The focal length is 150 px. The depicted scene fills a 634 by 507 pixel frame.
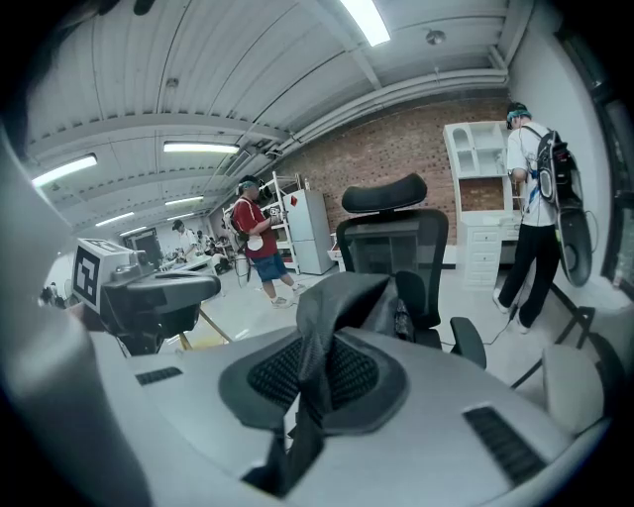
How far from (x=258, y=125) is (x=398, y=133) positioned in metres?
2.198

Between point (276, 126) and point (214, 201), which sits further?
point (214, 201)

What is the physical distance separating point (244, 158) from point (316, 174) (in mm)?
1537

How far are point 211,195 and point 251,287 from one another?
12.267 feet

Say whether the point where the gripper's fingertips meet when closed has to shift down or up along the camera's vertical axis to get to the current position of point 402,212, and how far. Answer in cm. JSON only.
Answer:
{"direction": "up", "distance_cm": 23.0}

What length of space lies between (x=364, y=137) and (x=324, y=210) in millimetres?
1368

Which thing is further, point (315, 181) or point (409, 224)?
point (315, 181)

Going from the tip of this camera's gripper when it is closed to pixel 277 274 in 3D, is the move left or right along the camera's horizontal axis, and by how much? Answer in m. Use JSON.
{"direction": "left", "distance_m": 0.449}

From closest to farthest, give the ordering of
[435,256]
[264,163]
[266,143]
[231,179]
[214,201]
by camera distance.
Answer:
1. [435,256]
2. [266,143]
3. [264,163]
4. [231,179]
5. [214,201]

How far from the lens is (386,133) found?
1686 millimetres

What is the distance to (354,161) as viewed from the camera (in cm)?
213.1

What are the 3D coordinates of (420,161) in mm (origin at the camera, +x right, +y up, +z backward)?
(1386, 1195, -1586)

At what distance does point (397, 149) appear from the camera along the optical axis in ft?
5.561

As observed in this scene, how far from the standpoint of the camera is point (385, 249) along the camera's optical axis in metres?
0.670

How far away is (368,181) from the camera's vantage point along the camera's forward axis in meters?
2.123

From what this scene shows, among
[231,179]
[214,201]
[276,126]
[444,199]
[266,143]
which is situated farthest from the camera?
[214,201]

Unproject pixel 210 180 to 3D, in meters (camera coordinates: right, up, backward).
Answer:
(-2.820, 1.876, -3.271)

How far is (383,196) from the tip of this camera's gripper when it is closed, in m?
0.629

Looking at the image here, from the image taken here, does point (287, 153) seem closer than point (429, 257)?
No

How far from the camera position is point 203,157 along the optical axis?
7.702 ft

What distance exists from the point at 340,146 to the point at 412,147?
1125 mm

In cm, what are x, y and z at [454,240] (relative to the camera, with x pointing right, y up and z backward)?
(192.5, 15.5, -165.7)

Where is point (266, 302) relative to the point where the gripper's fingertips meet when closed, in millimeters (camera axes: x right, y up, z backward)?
(-708, -686, -1924)

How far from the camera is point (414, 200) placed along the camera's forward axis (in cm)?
50.2

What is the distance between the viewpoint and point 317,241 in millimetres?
2462

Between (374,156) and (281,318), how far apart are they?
2.538 meters

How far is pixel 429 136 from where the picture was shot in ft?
4.531
